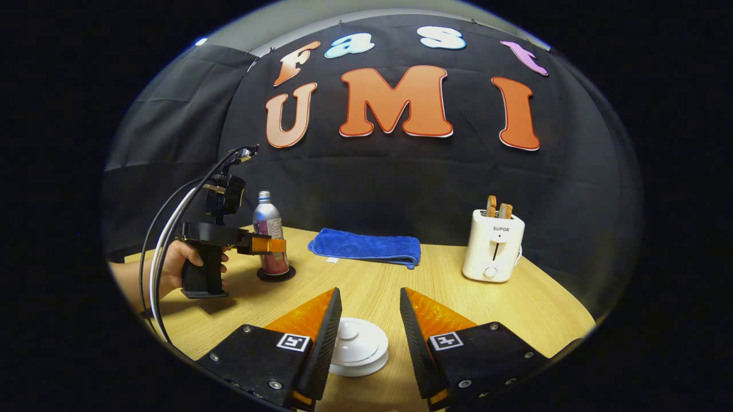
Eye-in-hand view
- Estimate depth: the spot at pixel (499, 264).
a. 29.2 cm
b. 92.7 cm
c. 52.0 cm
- a
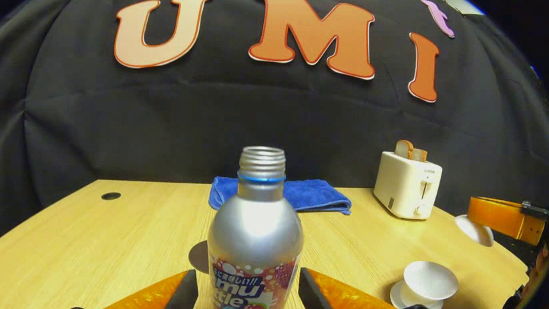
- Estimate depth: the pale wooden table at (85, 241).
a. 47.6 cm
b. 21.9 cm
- b
